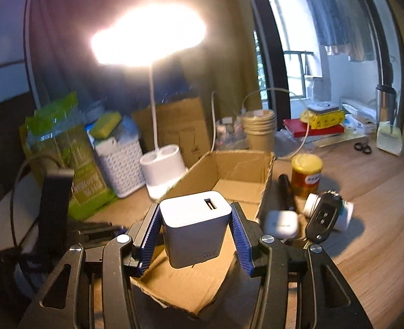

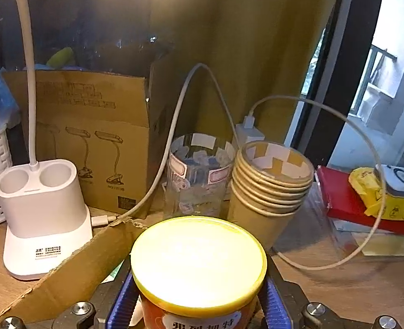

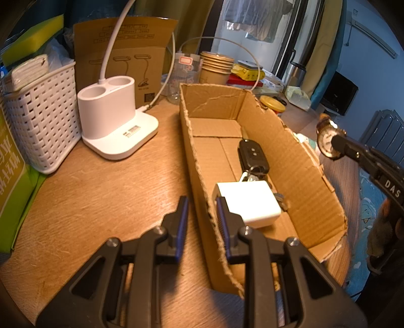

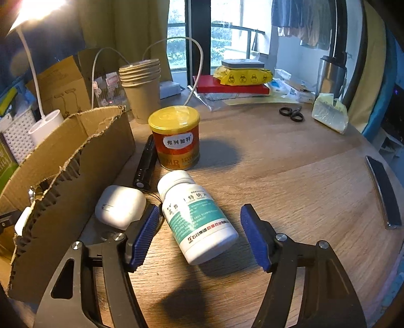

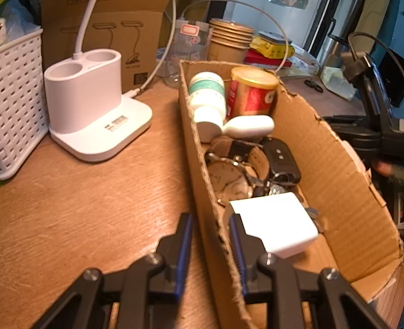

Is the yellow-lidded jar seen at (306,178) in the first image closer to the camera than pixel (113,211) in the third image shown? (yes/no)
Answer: No.
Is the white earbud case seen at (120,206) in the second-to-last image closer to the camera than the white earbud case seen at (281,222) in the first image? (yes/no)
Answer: Yes.
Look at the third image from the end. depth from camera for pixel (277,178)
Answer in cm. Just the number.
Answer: 18.5
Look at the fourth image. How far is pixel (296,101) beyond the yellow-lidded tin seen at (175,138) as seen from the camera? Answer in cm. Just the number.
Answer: 17.8
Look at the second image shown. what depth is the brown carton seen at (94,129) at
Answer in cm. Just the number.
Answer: 23.1
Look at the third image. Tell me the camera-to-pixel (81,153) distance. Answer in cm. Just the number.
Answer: 16.4
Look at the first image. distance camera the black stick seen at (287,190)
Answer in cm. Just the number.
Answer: 25.9
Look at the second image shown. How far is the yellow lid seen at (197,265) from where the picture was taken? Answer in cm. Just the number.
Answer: 9.3
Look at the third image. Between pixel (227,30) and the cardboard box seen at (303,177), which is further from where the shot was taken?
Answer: pixel (227,30)
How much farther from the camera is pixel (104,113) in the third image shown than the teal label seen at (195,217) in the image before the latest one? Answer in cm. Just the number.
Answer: 6.2
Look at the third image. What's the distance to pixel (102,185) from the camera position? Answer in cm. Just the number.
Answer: 14.4
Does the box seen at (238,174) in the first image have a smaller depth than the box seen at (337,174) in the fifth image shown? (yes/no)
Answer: No.
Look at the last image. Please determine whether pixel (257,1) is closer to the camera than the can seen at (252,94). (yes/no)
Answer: No.
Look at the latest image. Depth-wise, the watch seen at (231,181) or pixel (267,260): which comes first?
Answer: pixel (267,260)
